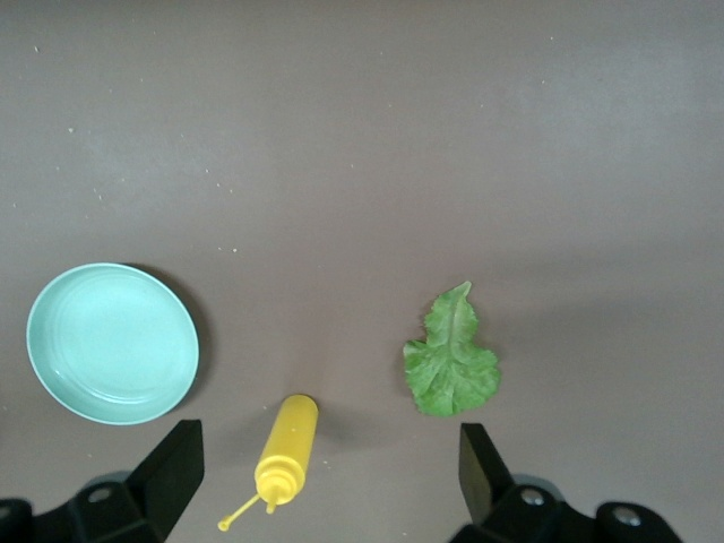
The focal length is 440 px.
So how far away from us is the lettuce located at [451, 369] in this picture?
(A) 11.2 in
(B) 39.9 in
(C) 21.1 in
(C) 21.1 in
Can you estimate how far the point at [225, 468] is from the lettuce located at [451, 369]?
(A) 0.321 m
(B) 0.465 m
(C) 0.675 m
(A) 0.321 m
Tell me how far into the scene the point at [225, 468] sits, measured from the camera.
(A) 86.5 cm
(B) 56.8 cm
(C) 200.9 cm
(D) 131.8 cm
(B) 56.8 cm
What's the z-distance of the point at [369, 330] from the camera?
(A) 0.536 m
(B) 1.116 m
(A) 0.536 m
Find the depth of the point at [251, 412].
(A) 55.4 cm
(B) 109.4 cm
(A) 55.4 cm
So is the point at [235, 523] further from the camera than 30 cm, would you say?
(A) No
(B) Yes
(B) Yes
